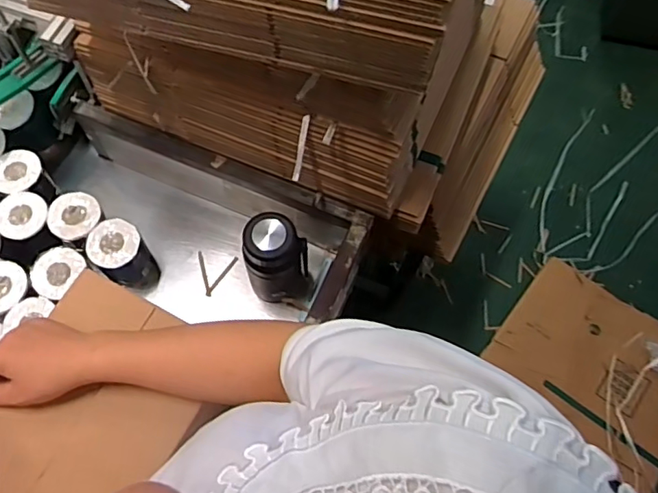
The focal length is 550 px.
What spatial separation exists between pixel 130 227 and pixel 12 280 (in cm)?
21.5

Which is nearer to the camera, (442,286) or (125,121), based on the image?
(125,121)

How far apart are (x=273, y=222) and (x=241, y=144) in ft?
0.621

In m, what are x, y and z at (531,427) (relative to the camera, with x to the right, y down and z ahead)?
(0.087, 0.079, 0.245)

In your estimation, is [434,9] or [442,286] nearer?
[434,9]

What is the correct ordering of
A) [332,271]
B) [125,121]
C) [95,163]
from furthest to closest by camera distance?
[95,163], [125,121], [332,271]

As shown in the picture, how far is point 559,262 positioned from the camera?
1897 mm

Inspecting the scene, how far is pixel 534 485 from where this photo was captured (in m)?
0.224

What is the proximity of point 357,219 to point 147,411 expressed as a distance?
50.3 cm

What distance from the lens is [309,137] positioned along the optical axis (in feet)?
2.774

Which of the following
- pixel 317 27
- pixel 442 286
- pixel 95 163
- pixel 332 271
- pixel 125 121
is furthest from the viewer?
pixel 442 286

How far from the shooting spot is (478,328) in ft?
6.136

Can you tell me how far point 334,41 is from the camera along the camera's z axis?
25.88 inches

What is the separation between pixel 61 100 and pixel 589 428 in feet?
6.188

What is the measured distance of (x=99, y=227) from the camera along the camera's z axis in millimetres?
938

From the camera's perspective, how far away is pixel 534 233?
6.318ft

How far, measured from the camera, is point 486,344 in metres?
1.879

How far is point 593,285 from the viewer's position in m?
1.882

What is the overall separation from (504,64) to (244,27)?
66.6 cm

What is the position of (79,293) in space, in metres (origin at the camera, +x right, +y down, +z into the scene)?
(-0.275, 0.051, 0.576)

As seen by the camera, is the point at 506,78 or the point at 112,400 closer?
the point at 112,400

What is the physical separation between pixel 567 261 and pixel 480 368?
1.749 meters

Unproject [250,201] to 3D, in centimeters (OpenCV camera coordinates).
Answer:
(-14.9, -8.5, 101.7)
